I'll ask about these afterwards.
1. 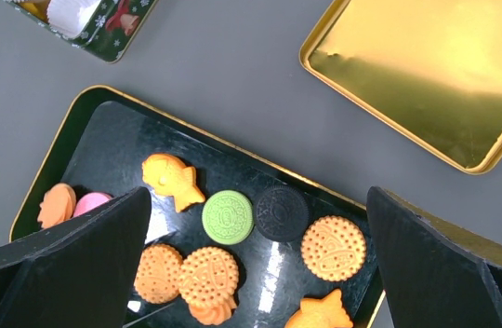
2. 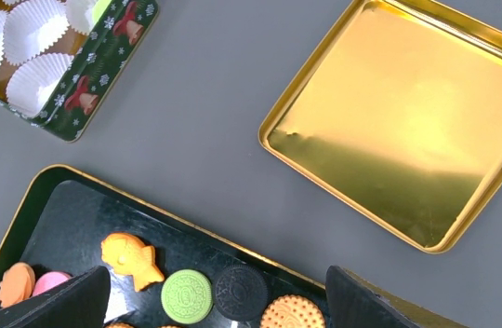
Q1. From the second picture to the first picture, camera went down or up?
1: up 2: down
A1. 2

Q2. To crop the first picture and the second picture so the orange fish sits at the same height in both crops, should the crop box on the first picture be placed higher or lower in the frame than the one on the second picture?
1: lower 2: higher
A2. 2

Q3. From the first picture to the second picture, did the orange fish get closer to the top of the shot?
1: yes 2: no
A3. 2

